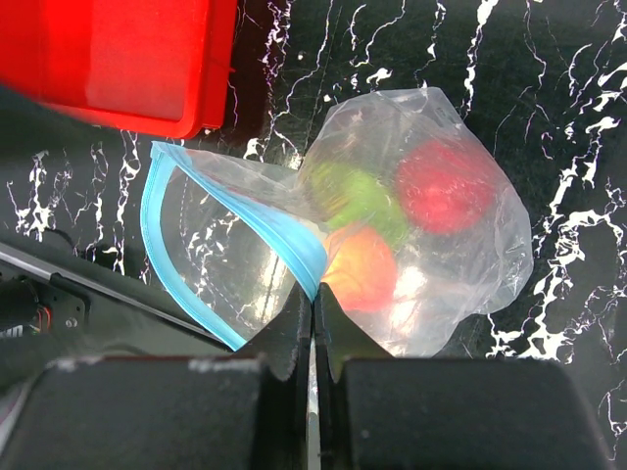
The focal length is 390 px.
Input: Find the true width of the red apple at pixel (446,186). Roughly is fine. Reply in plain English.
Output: The red apple at pixel (446,186) measures 8 cm across.
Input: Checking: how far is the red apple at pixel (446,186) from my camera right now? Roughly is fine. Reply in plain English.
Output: In this image, the depth of the red apple at pixel (446,186) is roughly 33 cm.
